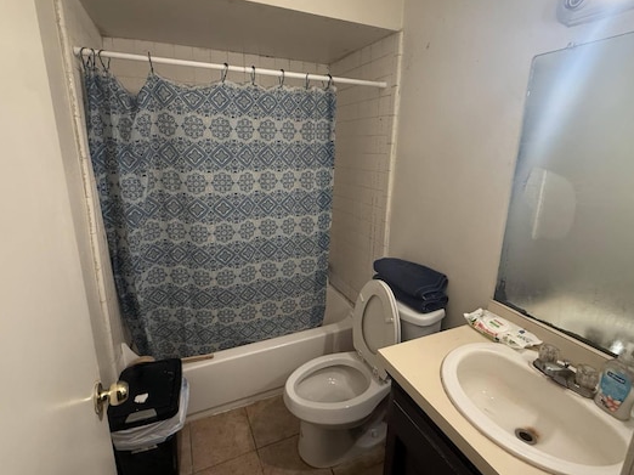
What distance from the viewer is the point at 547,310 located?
1068 millimetres

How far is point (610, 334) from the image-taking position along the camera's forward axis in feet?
3.01

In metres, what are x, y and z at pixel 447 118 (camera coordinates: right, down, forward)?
(0.58, -0.53, 1.35)

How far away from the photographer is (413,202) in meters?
1.60

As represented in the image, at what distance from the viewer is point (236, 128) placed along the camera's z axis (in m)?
1.57

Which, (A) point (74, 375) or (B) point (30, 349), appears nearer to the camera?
(B) point (30, 349)

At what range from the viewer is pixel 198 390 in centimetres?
170

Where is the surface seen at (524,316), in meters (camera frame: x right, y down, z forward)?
(0.74, 0.28, 1.13)

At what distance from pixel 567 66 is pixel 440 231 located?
74 cm

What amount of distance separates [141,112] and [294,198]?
0.88 m

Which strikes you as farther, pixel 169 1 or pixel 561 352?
pixel 169 1

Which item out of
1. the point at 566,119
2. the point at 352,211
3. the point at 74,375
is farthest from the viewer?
the point at 352,211

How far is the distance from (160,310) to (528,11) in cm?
212

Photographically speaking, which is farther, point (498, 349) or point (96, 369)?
point (498, 349)

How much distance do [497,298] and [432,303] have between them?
0.81 ft

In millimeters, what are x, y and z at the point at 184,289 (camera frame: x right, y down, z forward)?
(-759, 290, 1763)

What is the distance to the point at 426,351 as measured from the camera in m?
1.05

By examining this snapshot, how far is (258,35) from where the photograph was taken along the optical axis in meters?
1.67

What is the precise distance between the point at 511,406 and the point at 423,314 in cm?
44

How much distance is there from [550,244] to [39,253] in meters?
1.36

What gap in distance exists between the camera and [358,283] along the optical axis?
2.12m

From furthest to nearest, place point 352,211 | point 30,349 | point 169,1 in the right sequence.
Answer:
point 352,211
point 169,1
point 30,349

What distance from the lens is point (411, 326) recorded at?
53.8 inches
